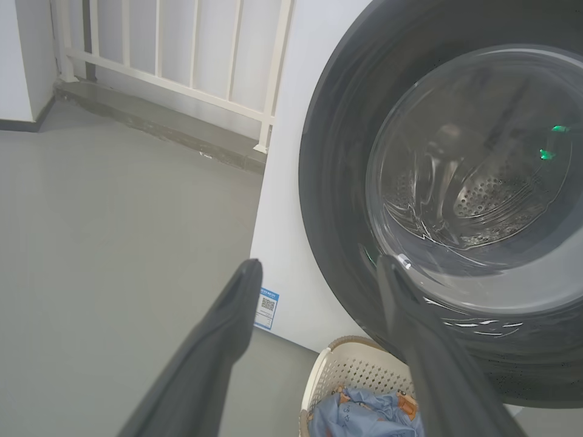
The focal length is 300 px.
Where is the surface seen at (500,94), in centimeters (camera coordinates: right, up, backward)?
(26.4, 15.9, -35.3)

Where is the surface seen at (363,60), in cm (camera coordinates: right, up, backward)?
(8.7, 19.0, -35.9)

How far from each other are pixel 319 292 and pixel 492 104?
0.400 metres

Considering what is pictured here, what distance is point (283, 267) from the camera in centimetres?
55.5

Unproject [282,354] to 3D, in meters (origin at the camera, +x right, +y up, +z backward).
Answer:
(-0.019, -0.291, -0.627)

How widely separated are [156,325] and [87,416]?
19.1cm

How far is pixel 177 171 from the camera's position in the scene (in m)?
1.292

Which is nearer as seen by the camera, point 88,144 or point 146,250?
point 146,250

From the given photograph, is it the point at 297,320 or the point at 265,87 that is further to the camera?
the point at 265,87

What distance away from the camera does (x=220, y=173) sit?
1368 mm

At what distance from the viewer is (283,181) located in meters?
0.486

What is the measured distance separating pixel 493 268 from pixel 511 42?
1.019 ft

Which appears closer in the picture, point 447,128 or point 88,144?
point 447,128

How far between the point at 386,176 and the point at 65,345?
641 mm

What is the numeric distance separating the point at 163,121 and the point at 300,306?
1.323 m

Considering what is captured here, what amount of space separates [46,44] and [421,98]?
175.3 centimetres

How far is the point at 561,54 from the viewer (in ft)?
0.959

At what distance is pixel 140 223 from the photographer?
3.077 ft

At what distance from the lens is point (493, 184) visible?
411 mm

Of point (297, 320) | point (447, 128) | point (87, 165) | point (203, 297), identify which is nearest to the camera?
point (447, 128)

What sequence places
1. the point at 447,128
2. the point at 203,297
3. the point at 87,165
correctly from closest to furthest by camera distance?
the point at 447,128 < the point at 203,297 < the point at 87,165

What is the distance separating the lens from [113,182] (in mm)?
1113

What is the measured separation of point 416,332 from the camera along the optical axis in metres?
0.068
